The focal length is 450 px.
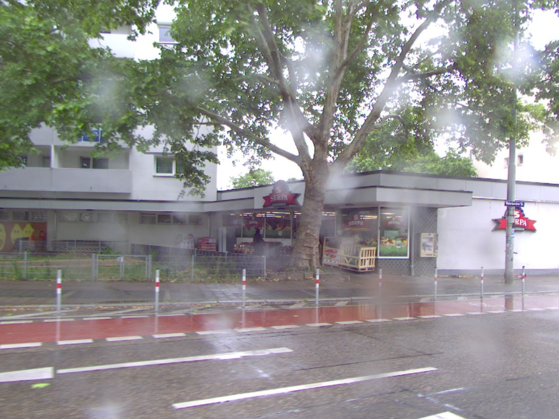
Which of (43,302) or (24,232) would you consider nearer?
(43,302)

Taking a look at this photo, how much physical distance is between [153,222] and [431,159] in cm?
2838

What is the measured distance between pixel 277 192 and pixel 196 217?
9823 mm

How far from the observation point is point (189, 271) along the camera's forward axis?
48.6 feet

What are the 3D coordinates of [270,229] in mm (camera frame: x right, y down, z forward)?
(-491, 1069, 24847)

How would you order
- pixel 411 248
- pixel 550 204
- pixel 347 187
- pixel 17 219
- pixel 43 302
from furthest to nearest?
pixel 17 219
pixel 550 204
pixel 411 248
pixel 347 187
pixel 43 302

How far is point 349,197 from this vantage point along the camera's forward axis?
58.4ft

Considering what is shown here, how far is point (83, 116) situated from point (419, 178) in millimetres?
14422

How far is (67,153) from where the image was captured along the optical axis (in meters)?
29.1

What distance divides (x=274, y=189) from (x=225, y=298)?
419 inches

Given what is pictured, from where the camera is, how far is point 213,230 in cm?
2870

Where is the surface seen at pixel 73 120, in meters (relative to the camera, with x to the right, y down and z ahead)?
(-4.74, -1.98, 10.25)

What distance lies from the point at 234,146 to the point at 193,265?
9319 millimetres

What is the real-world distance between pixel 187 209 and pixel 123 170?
15.1ft

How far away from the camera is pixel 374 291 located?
1271 cm

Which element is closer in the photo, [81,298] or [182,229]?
[81,298]

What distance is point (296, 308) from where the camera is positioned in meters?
16.1

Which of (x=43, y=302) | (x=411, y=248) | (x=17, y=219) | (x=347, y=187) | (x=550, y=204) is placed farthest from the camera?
(x=17, y=219)

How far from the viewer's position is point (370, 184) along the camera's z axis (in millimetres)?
17021

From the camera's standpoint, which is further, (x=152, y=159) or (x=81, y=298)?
(x=152, y=159)

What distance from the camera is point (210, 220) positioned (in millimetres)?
28671

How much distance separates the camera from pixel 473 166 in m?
43.4

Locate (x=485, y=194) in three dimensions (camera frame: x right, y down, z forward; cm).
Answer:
(973, -66, 2141)
